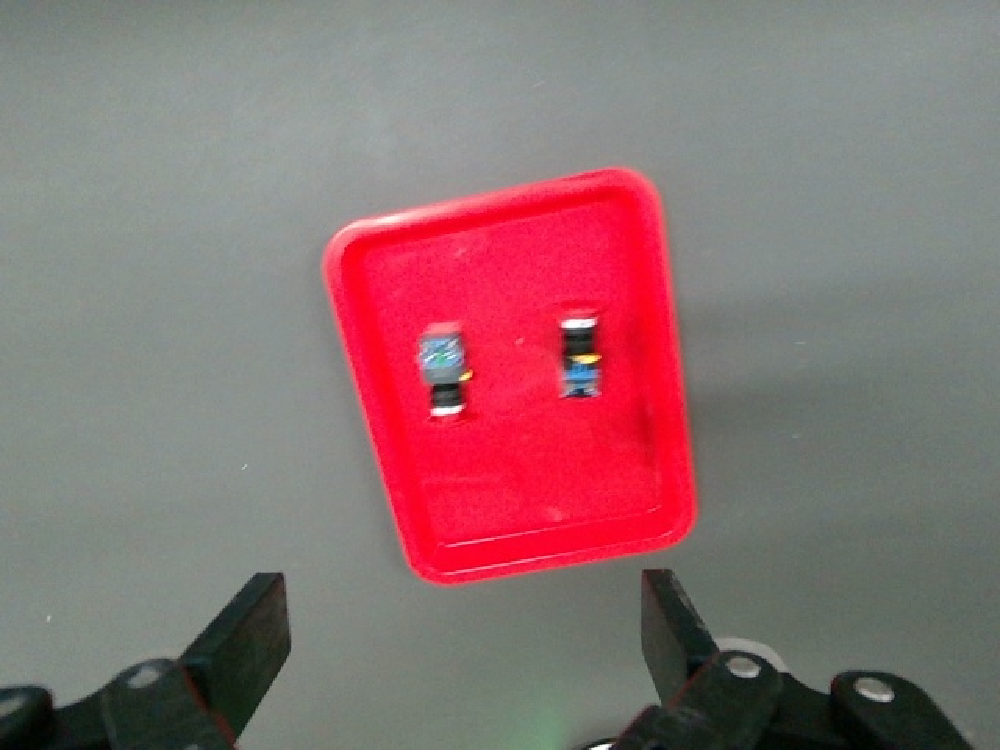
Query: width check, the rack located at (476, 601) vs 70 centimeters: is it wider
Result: This image doesn't seem to have a rack in it.
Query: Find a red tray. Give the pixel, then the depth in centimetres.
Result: (514, 264), 50.1 centimeters
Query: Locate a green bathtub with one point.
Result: There isn't a green bathtub in this view.
